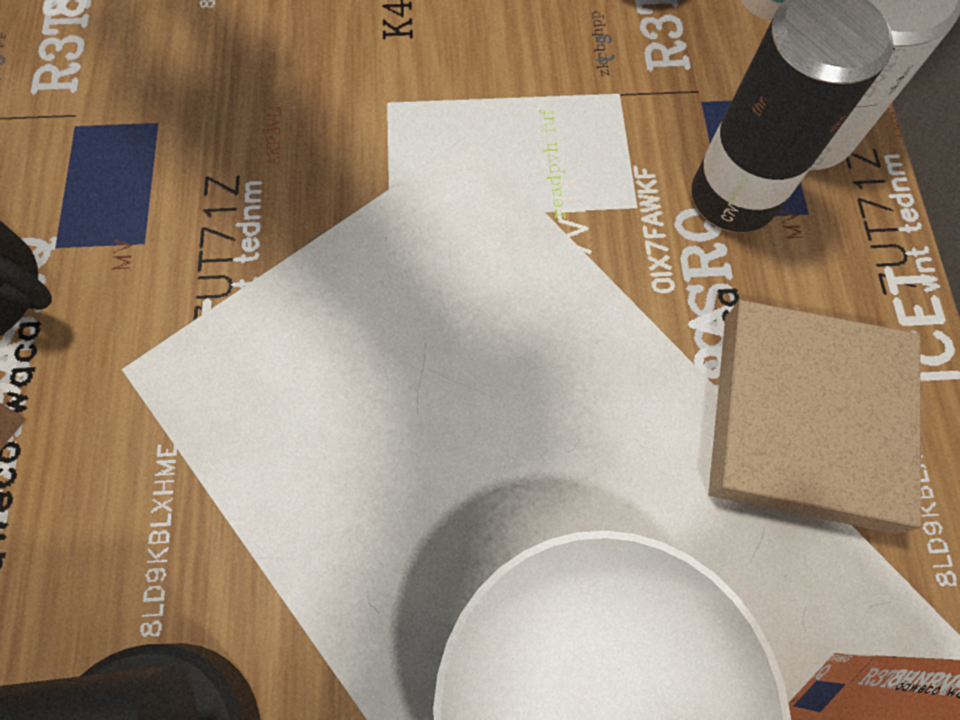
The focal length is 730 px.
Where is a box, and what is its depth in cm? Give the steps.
Pixel: (819, 418)
Opposite edges: (805, 515), (842, 319)
Size in the image = sqrt((842 - 805)**2 + (515 - 319)**2) = 199 px
Real size ~ 10.5 cm
Distance = focal length * real size / size in the image = 730 * 10.5 / 199 = 38.5 cm
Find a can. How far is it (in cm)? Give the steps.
Pixel: (789, 108)
Opposite edges: (743, 78), (829, 141)
Size in the image = sqrt((829 - 743)**2 + (141 - 78)**2) = 107 px
Real size ~ 5.1 cm
Distance = focal length * real size / size in the image = 730 * 5.1 / 107 = 34.8 cm
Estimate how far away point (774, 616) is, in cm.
36.0
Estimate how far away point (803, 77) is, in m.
0.318
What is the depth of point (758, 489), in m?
0.356
